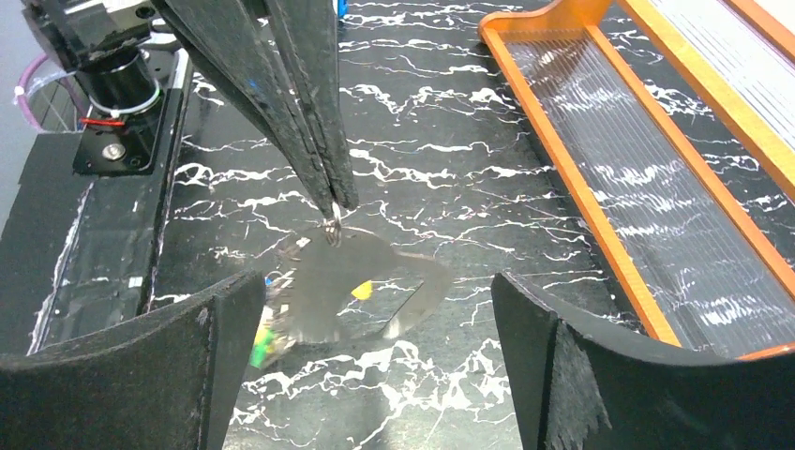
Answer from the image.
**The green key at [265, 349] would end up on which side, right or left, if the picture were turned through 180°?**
right

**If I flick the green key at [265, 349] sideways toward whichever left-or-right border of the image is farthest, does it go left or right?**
right

